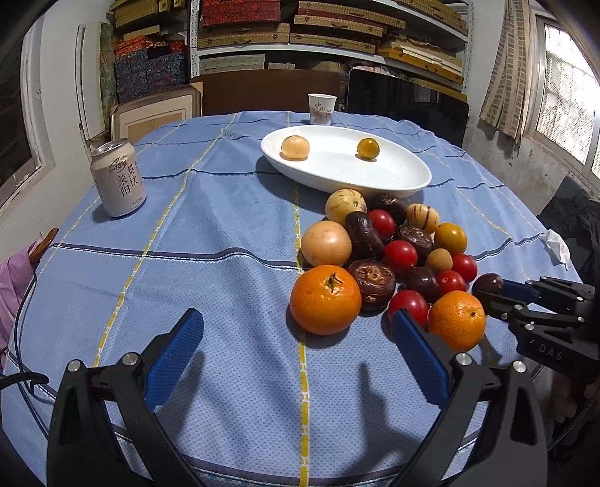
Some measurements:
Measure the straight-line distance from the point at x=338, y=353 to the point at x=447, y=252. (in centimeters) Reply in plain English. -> About 13.2 cm.
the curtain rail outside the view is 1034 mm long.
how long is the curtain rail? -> the curtain rail is 1034 mm long.
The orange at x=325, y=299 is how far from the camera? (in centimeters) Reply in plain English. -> Close to 12.9 cm.
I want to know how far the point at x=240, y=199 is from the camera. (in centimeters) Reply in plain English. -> About 26.1 cm from the camera.
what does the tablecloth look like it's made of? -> woven fabric
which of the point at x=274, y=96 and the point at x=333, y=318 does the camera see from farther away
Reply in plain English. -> My answer is the point at x=274, y=96.
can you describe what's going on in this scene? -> a table with a blue cloth has a pile of oranges, small tomatoes, eggs and other round items next to a white plate holding two small things. dark gripper jaws with blue pads reach in from the bottom, and another gripper is on the right. there's a can on the left, a paper cup at the back, and shelves stacked with stuff behind the table.
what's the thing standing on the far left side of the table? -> a drink can
